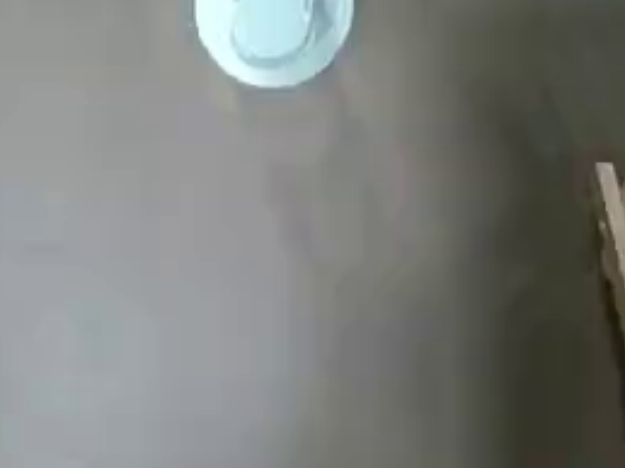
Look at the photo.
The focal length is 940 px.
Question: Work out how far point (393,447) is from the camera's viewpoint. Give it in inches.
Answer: Approximately 24.8 in.

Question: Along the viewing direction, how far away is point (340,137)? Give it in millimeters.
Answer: That's 604 mm.

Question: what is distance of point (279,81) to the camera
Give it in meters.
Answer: Approximately 0.379 m.

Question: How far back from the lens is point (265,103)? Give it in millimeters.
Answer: 599 mm or so.

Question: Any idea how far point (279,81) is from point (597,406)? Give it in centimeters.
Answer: That's roughly 36.4 cm.

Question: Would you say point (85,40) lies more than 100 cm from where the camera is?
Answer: no

